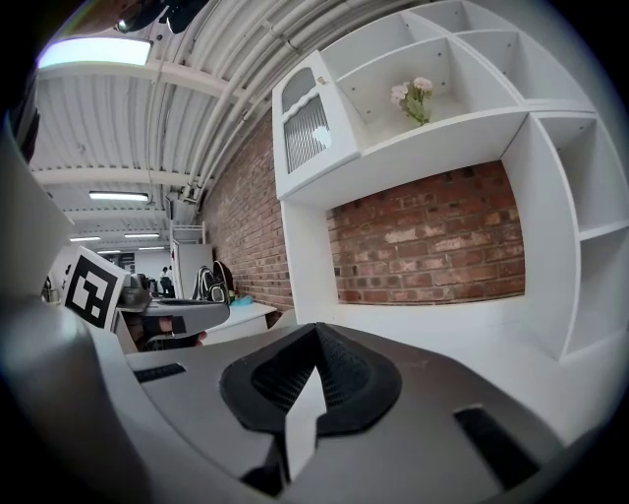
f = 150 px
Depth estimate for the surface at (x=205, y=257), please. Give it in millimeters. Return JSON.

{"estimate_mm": 1930}

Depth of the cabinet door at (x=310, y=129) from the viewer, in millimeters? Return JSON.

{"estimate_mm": 379}

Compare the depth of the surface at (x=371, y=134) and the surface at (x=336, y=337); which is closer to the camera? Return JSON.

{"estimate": "surface at (x=336, y=337)"}

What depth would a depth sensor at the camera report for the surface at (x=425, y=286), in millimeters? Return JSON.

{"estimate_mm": 469}

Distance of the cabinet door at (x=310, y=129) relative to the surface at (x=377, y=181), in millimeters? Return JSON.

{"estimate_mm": 266}

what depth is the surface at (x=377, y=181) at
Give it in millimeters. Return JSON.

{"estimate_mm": 428}

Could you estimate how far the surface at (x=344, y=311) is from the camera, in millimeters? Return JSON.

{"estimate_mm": 591}

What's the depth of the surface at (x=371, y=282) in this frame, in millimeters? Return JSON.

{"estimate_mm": 604}

